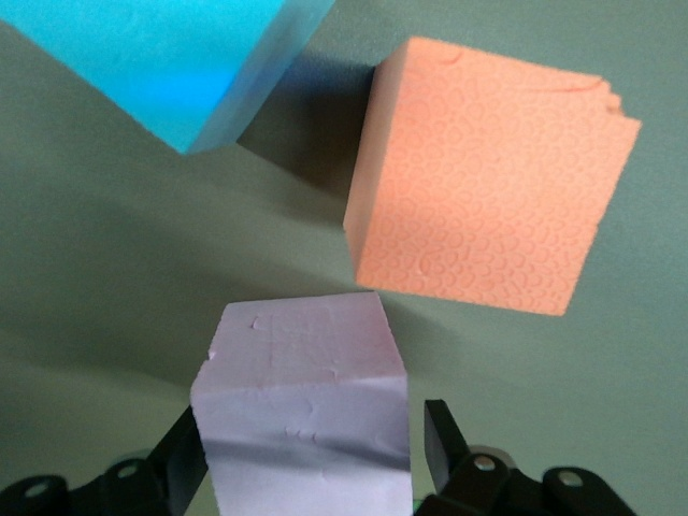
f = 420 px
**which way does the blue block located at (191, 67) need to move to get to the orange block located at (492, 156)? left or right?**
right

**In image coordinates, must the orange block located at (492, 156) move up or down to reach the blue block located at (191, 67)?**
up

